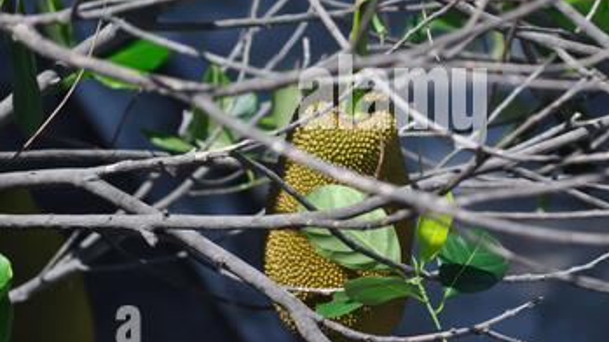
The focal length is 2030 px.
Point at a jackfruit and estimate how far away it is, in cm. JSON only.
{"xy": [297, 250], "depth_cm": 296.6}
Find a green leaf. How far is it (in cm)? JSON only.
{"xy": [362, 238], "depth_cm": 278.9}
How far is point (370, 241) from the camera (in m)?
2.79
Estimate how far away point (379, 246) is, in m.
2.79
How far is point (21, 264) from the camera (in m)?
3.50
